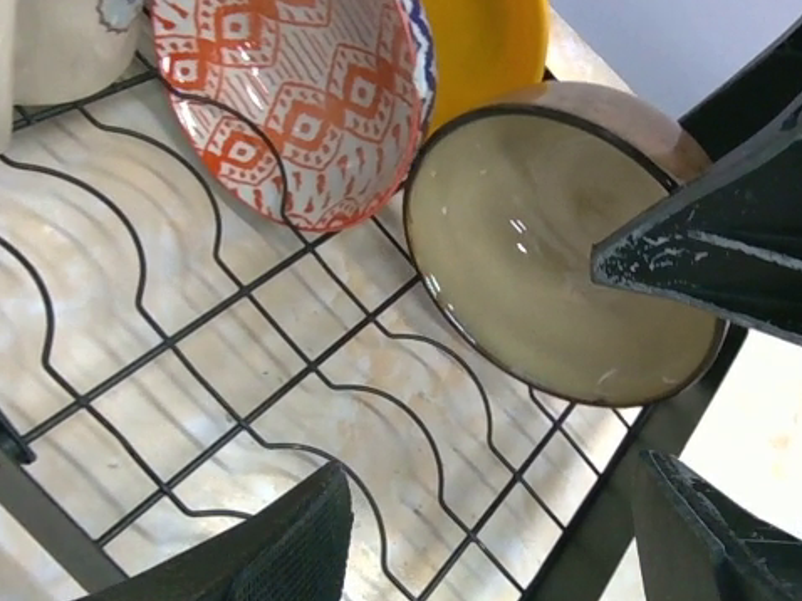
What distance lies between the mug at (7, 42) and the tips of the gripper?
6.7 inches
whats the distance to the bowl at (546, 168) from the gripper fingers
6.2 inches
